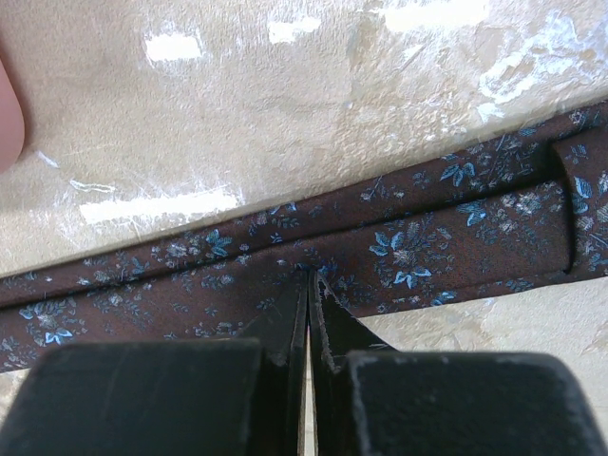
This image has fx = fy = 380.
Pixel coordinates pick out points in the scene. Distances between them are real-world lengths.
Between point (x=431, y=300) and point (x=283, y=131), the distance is 8.5 cm.
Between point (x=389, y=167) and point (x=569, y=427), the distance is 11.1 cm.
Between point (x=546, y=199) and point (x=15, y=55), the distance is 18.6 cm.
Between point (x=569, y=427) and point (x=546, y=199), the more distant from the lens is point (x=546, y=199).
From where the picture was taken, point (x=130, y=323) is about 16.1 cm away.
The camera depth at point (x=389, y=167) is 13.3 cm.
